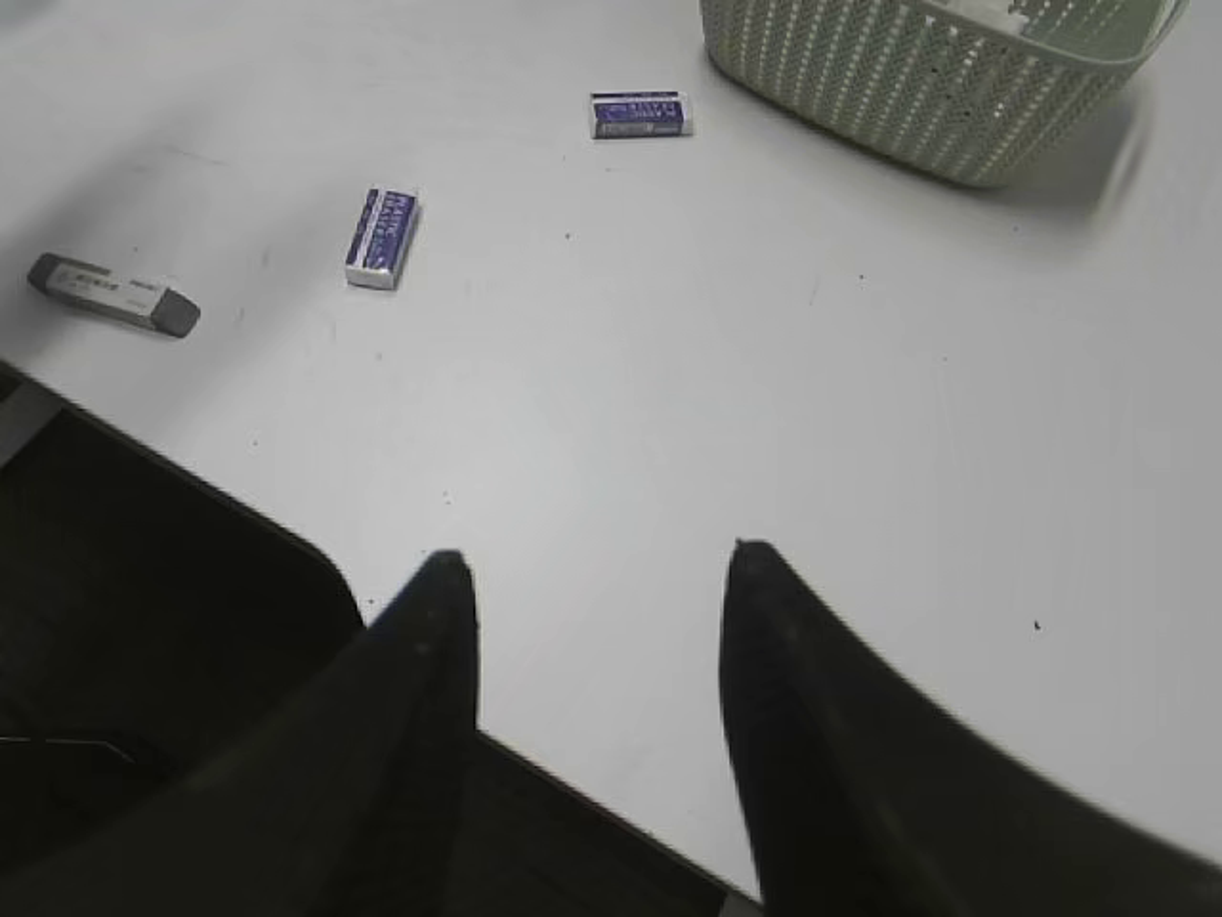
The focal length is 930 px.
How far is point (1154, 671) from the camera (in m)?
0.34
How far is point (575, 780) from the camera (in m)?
0.30
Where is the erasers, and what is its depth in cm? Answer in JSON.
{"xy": [117, 295], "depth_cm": 35.8}
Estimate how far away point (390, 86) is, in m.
0.44
